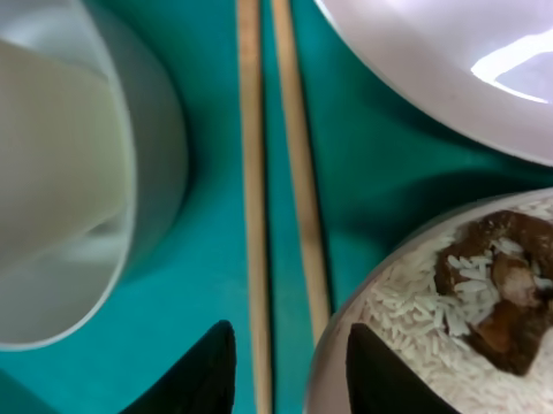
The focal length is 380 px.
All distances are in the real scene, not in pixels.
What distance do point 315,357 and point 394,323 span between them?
0.093 feet

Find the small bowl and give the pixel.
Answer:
(387, 259)

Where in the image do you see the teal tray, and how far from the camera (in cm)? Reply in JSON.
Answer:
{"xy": [212, 137], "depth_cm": 13.5}

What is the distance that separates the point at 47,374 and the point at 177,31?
17.5cm

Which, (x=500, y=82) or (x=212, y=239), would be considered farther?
(x=212, y=239)

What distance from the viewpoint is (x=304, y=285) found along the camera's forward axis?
0.136 m

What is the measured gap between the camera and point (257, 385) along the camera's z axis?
14.8 centimetres

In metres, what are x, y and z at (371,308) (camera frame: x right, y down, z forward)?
(0.030, 0.032, 0.116)

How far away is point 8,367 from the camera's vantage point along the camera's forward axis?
0.196 m

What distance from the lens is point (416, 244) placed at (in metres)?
0.104

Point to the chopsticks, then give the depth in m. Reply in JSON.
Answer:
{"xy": [250, 173], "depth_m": 0.129}

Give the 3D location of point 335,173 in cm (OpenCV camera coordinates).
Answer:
(2.0, -1.1, 12.5)

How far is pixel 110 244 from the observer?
0.495ft

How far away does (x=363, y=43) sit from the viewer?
94mm

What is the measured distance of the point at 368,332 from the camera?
83 mm

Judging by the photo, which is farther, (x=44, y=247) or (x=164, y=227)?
(x=164, y=227)

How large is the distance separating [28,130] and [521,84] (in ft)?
0.406

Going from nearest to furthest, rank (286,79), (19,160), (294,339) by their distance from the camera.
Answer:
(19,160) < (286,79) < (294,339)

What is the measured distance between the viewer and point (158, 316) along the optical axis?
160 mm
